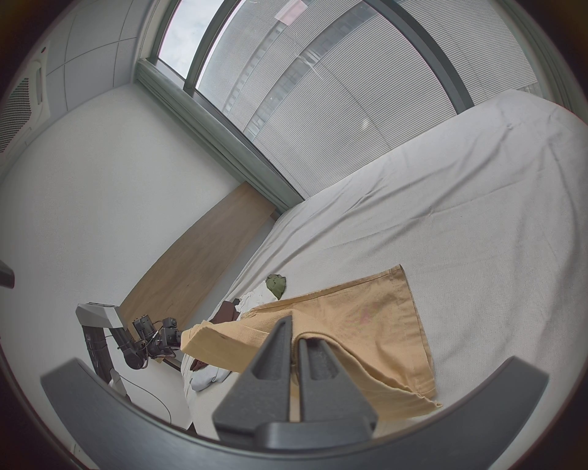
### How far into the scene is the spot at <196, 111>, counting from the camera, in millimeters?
994 mm.

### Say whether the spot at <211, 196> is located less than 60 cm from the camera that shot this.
No.

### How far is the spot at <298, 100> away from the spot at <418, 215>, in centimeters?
107.0 cm.

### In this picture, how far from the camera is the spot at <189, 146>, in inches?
46.4 in.

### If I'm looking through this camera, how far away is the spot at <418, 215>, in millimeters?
322 mm.

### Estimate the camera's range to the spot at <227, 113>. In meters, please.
1.141 m.

